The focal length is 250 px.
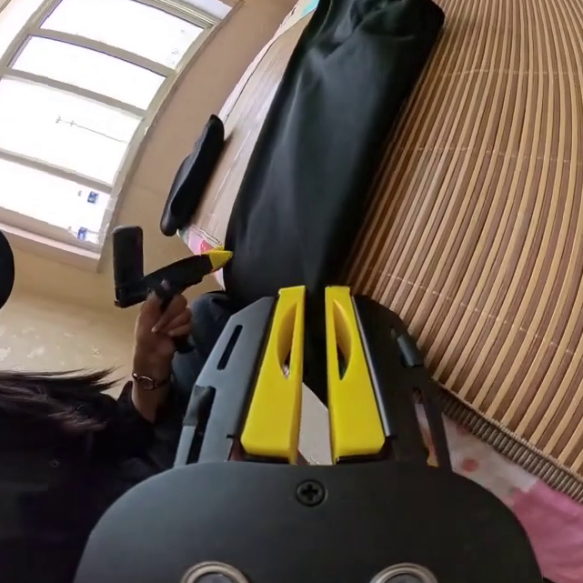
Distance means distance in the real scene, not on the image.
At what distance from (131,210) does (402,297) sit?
5.186ft

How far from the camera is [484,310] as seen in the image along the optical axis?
0.10 metres

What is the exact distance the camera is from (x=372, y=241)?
16.5 cm

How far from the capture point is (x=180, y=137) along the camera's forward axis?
1.25 meters

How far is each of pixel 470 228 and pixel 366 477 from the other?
0.13 metres

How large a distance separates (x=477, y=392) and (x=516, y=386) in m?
0.02

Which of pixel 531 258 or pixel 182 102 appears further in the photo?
pixel 182 102

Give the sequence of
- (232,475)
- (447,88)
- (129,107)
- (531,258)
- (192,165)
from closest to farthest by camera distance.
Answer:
(232,475) < (531,258) < (447,88) < (192,165) < (129,107)

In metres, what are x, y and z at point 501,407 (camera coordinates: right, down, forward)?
(0.092, 0.052, 0.082)

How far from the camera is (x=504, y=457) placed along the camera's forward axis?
7.3cm

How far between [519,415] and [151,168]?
1658mm

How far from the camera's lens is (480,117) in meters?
0.12

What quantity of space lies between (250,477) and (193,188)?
72.2 cm

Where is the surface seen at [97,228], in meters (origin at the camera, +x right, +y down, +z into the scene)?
(-1.175, -0.378, 1.276)

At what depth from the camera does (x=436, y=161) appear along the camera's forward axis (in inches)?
5.49

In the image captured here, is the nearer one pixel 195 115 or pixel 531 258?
pixel 531 258

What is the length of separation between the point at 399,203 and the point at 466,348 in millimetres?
103

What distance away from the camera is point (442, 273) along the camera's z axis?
0.12 meters

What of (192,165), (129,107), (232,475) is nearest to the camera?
(232,475)

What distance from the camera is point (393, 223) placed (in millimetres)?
157

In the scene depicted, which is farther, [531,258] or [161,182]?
[161,182]

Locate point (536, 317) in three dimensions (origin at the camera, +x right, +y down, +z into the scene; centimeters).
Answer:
(10.8, 1.1, 8.0)

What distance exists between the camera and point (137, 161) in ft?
3.93
